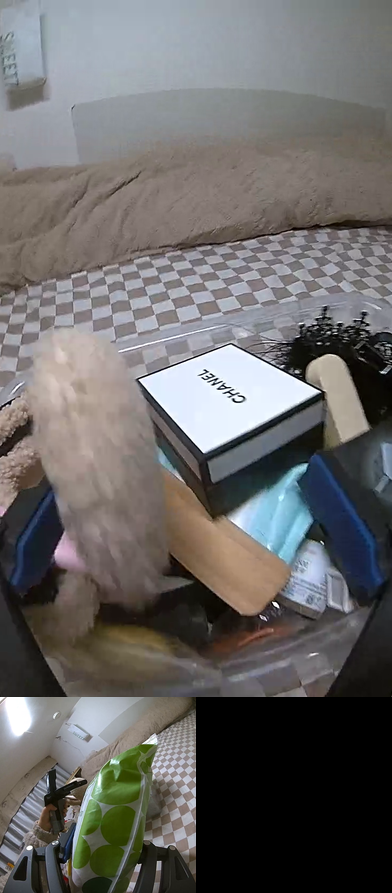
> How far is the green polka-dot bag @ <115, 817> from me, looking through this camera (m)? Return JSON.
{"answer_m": 0.065}
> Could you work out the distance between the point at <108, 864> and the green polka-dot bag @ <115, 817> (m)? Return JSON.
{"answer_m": 0.037}
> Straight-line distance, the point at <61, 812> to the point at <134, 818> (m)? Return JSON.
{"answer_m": 0.275}
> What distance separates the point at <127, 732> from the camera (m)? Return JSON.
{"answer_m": 0.852}
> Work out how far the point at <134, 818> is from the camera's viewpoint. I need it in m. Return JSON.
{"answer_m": 0.064}
